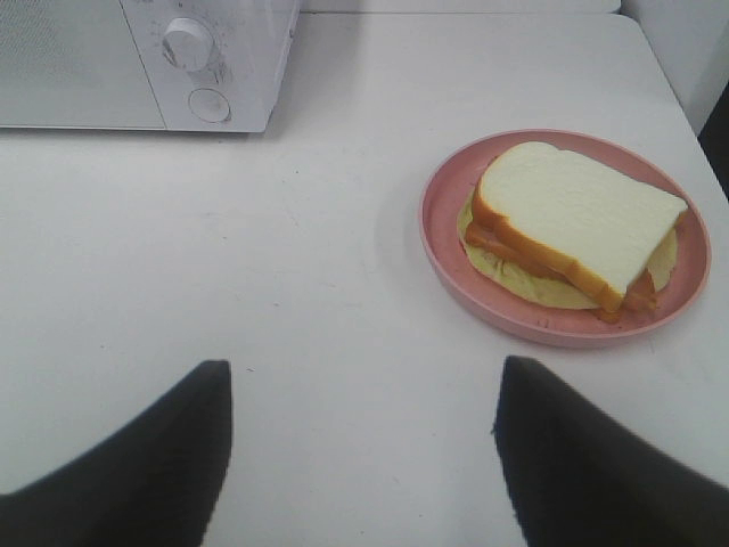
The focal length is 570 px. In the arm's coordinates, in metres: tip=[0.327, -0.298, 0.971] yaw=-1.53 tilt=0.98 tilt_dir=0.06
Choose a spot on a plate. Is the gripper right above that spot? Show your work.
Plate: pixel (447, 244)
Where the gripper would land: below the image
Error right in the image ≈ 0.063 m
Error up in the image ≈ 0.214 m
Image right, in the arm's axes = (cos(yaw), sin(yaw)) = (cos(-1.53), sin(-1.53)) = (0.041, -0.999)
Image up, in the arm's axes = (-sin(yaw), cos(yaw)) = (0.999, 0.041)
Move = error right × image right + error up × image up = 0.063 × (0.041, -0.999) + 0.214 × (0.999, 0.041) = (0.216, -0.054) m
Target = tip + move = (0.327, -0.298) + (0.216, -0.054) = (0.543, -0.352) m
Length of the move = √(0.216² + (-0.054)²) = 0.223 m
Lined up (within 0.02 m)? 0.223 ≥ 0.02, so no
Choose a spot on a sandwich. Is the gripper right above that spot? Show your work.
Sandwich: pixel (572, 222)
Where the gripper would land: below the image
Error right in the image ≈ 0.141 m
Error up in the image ≈ 0.197 m
Image right, in the arm's axes = (cos(yaw), sin(yaw)) = (cos(-1.53), sin(-1.53)) = (0.041, -0.999)
Image up, in the arm's axes = (-sin(yaw), cos(yaw)) = (0.999, 0.041)
Move = error right × image right + error up × image up = 0.141 × (0.041, -0.999) + 0.197 × (0.999, 0.041) = (0.203, -0.133) m
Target = tip + move = (0.327, -0.298) + (0.203, -0.133) = (0.530, -0.431) m
Length of the move = √(0.203² + (-0.133)²) = 0.243 m
Lined up (within 0.02 m)? 0.243 ≥ 0.02, so no
